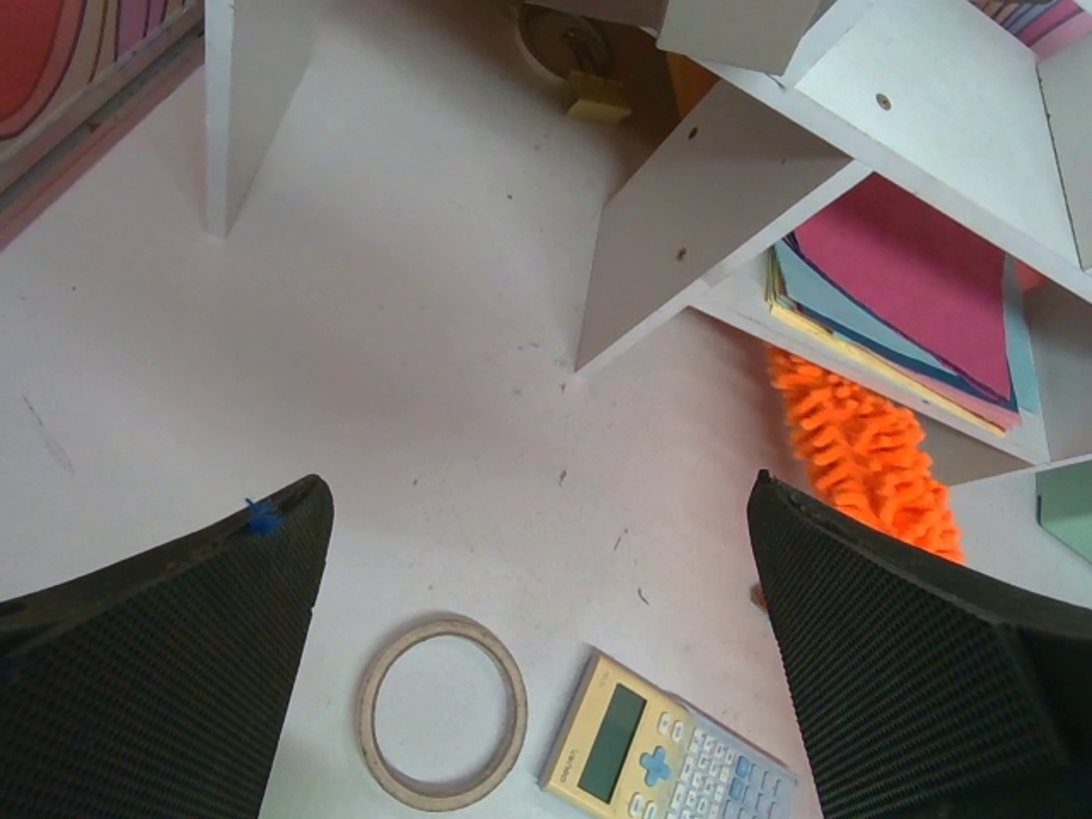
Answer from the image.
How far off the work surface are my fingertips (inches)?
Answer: The tips are 9.6 inches up.
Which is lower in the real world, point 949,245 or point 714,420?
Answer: Point 714,420 is lower.
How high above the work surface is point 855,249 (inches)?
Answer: It's 5.2 inches up.
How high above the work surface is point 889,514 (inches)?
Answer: It's 4.2 inches up.
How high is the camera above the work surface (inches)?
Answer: It's 14.9 inches up.
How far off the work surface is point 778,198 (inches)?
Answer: It's 7.6 inches up.
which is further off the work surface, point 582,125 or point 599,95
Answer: It's point 599,95.
